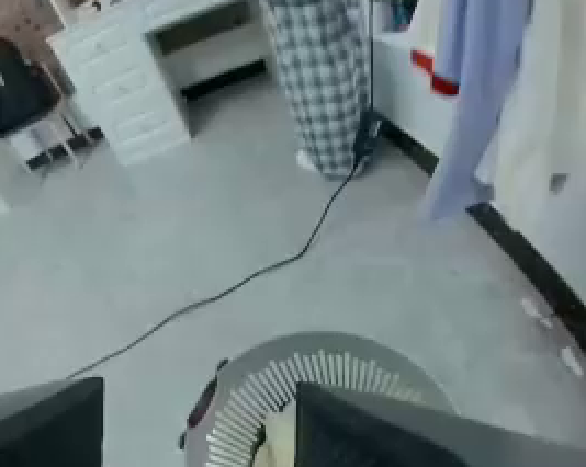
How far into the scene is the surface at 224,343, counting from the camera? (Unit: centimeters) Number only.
82.4
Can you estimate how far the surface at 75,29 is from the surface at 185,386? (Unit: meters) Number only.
1.475
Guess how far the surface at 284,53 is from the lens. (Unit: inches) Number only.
34.7
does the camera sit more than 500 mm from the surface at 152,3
Yes
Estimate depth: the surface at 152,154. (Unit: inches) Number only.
64.0
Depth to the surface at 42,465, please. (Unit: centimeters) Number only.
5.2
